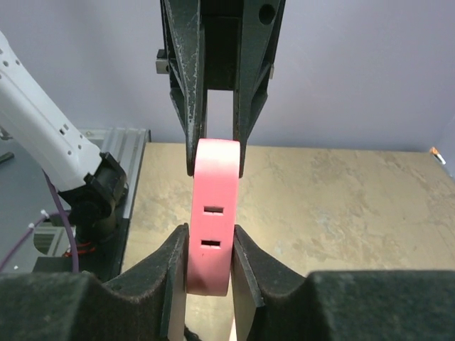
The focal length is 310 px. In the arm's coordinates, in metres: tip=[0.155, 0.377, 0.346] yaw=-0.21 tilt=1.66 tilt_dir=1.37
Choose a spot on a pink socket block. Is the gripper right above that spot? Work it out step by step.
Pink socket block: pixel (217, 160)
Spot straight below the gripper: (209, 229)
Gap right in the picture ≈ 0.000 m
Gap up in the picture ≈ -0.003 m
Picture right, in the arm's axes = (cos(yaw), sin(yaw)) = (cos(-0.21), sin(-0.21)) = (0.978, -0.208)
Picture up, in the arm's axes = (-sin(yaw), cos(yaw)) = (0.208, 0.978)
Move = gap right · picture right + gap up · picture up = 0.000 · (0.978, -0.208) + (-0.003) · (0.208, 0.978) = (-0.001, -0.003) m
Goal = tip + move = (0.155, 0.377) + (-0.001, -0.003) = (0.154, 0.374) m
Length of the move = √((-0.001)² + (-0.003)²) = 0.003 m
Lined up (within 0.02 m)? 0.003 < 0.02, so yes
